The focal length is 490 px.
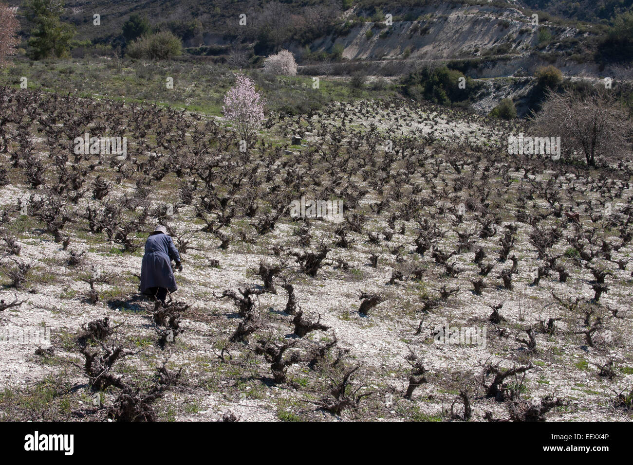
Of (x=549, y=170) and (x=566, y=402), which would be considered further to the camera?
(x=549, y=170)

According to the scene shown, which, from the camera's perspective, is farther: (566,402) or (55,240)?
(55,240)

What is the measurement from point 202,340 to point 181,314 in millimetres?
760

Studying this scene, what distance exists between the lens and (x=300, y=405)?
765 centimetres

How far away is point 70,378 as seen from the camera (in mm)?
7168

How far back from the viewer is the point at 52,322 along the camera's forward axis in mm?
8734

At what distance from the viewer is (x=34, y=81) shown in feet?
125

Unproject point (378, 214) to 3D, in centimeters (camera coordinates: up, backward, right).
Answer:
(82, -2269, 283)

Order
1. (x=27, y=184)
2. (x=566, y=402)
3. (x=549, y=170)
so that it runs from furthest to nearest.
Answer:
(x=549, y=170) → (x=27, y=184) → (x=566, y=402)

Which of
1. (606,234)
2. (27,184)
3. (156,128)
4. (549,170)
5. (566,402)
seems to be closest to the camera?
(566,402)

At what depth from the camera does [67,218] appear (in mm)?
13703

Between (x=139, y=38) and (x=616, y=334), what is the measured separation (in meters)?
73.4

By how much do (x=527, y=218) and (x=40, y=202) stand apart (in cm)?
2096

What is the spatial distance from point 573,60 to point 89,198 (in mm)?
79616

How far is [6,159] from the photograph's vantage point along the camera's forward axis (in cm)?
1909

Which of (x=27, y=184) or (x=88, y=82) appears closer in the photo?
(x=27, y=184)

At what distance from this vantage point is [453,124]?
173 ft

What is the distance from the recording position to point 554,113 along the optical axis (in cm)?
4222

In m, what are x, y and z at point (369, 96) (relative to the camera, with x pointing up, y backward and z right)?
(16.91, -61.31, 6.56)

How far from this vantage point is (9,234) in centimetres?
1262

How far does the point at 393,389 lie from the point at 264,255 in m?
7.54

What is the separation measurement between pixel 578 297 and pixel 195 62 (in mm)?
63700

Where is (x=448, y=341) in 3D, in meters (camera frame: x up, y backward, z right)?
(-2.48, -11.24, 3.00)
